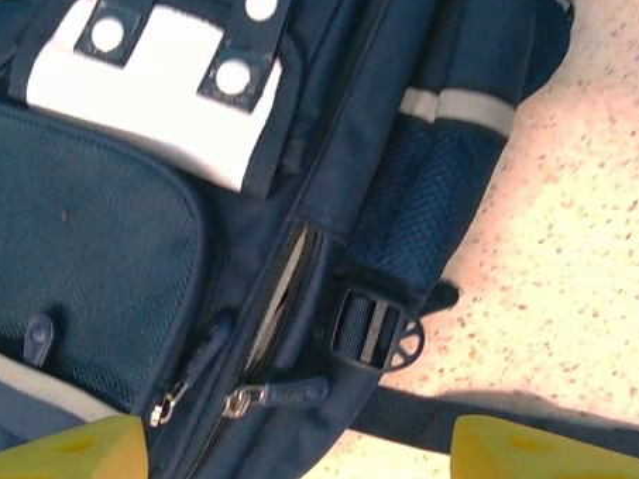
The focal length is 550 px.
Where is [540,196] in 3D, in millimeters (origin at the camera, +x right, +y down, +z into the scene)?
(104, -20, 265)

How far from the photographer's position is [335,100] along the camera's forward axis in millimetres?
221

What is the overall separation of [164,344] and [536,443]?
5.79 inches

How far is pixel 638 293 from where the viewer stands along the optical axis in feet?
0.82

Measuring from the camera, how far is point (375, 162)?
216 millimetres

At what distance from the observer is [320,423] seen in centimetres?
22.4

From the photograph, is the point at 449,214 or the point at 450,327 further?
the point at 450,327

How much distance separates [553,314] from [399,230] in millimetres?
94

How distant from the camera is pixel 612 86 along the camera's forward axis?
0.858 ft

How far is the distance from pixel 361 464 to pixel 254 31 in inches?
8.16

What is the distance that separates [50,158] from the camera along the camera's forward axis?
22.0 cm

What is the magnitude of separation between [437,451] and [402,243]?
0.362 feet

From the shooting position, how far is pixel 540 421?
0.25 meters

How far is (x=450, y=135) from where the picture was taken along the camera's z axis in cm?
21.1

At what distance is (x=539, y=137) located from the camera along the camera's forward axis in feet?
0.88

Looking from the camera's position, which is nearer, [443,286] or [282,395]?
[282,395]

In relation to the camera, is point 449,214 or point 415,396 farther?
point 415,396

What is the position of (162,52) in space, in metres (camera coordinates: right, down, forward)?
(-0.066, -0.078, 0.227)

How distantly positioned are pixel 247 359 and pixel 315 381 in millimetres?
29

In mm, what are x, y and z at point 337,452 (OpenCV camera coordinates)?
(9, 107, 277)

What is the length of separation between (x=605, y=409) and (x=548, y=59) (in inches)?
6.22
